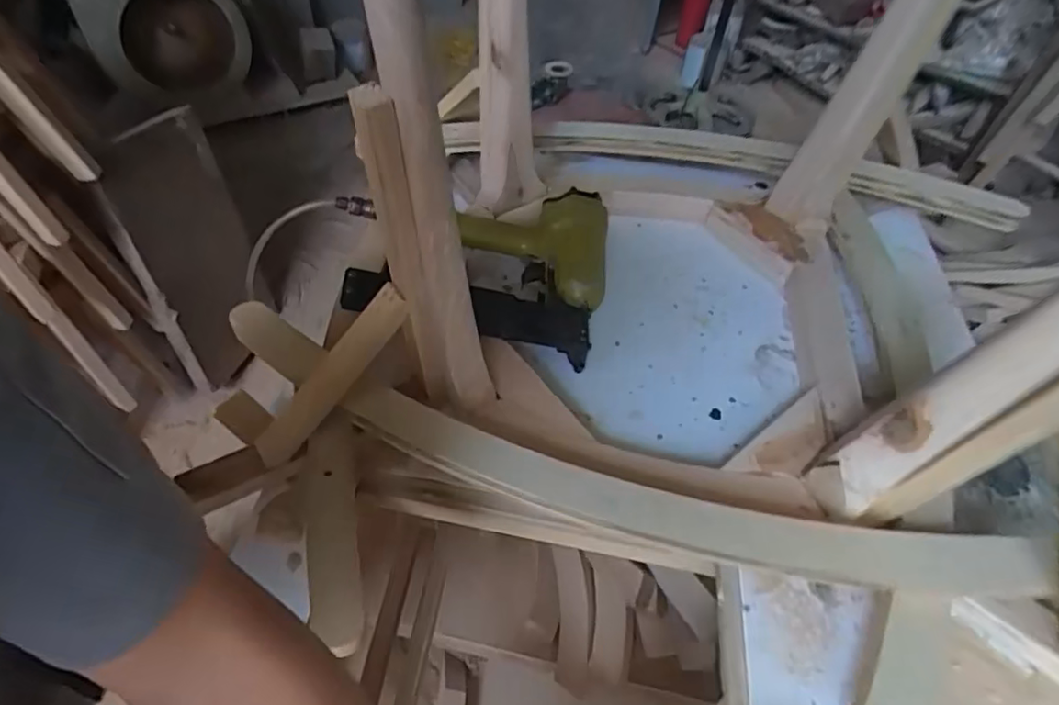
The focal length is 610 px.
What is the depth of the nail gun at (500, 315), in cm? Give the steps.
Edges: (341, 284), (605, 282)
Actual size ≈ 32.0 cm
Size in the image = √((605 − 341)² + (284 − 282)²) = 264 px
Distance from the camera = focal length × actual size / size in the image = 610 × 32.0 / 264 = 73.9 cm
